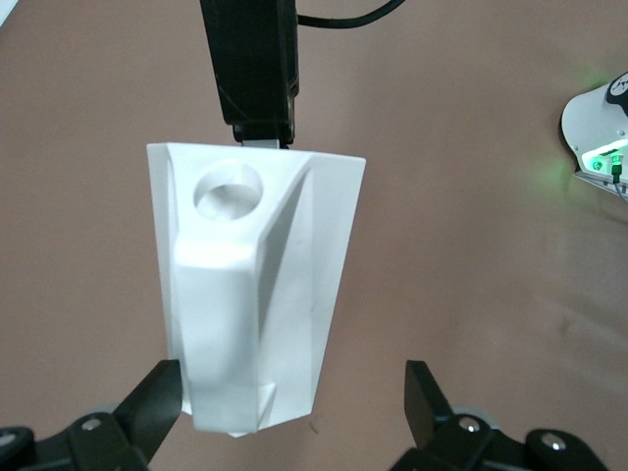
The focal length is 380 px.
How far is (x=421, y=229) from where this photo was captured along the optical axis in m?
0.64

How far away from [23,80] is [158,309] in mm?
409

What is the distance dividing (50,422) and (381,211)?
564 millimetres

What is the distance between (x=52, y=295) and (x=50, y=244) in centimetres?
7.4

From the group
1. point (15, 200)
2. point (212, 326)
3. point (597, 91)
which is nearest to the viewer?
point (212, 326)

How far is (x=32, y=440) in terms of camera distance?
10.0cm

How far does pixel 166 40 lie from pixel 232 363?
2.118 feet

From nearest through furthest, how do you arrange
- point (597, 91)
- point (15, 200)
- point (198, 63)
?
1. point (15, 200)
2. point (198, 63)
3. point (597, 91)

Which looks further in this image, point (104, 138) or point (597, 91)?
point (597, 91)

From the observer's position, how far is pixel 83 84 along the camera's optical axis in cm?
59.0

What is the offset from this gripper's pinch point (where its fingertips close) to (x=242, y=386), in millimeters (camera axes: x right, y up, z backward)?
(-19, 5, 17)

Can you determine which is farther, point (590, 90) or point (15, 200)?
point (590, 90)

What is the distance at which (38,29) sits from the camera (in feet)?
1.95

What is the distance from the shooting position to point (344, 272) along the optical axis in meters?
0.60

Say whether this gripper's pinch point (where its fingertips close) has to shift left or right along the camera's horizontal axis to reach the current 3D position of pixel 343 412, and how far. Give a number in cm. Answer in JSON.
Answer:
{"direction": "right", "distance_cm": 5.1}

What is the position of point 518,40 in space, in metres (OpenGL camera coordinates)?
(0.390, 0.385, -0.729)

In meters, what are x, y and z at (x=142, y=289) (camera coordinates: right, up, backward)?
(-0.256, -0.074, -0.555)

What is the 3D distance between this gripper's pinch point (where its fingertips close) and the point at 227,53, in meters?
0.16

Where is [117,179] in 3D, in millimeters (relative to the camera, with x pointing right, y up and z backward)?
(-304, 92, -575)

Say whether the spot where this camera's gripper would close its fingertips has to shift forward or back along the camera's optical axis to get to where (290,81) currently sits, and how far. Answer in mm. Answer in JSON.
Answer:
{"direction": "forward", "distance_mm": 35}

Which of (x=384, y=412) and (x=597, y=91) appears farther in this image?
(x=597, y=91)

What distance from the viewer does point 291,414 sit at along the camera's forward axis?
0.19 m

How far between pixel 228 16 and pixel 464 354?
0.59 metres

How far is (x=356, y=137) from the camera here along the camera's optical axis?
0.64 metres

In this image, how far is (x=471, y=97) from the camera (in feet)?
2.27

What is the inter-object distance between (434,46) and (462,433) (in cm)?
74.5

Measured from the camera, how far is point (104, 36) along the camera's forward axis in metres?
0.61
